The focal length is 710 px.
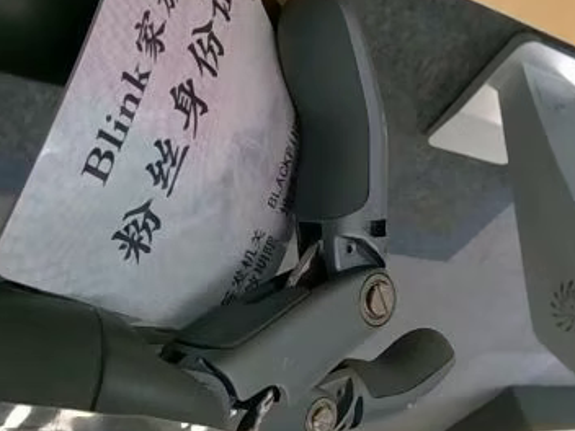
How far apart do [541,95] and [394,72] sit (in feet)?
1.01

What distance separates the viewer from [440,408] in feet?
10.40

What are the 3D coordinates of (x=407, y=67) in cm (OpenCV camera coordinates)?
(24.4, -30.1, 140.3)

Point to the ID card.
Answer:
(172,97)

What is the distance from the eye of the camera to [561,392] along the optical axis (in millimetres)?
3311

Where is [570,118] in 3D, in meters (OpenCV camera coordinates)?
(0.605, -0.208, 1.460)

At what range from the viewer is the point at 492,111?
1.51m

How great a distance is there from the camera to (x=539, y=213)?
1.32m

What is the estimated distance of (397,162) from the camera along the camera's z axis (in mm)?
1655

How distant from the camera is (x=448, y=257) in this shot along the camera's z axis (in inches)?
81.90

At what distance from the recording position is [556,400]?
3.25 m

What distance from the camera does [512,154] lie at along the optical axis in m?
1.40
